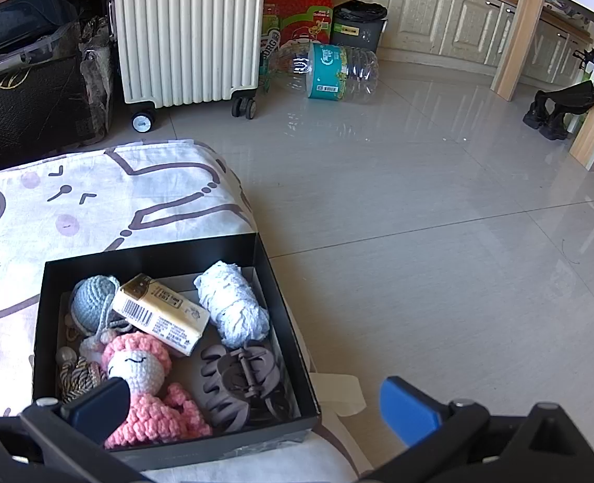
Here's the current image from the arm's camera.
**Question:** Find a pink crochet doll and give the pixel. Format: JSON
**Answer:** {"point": [146, 382]}

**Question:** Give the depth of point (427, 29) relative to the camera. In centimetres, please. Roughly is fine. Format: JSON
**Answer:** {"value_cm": 153}

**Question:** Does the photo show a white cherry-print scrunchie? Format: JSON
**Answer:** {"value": false}

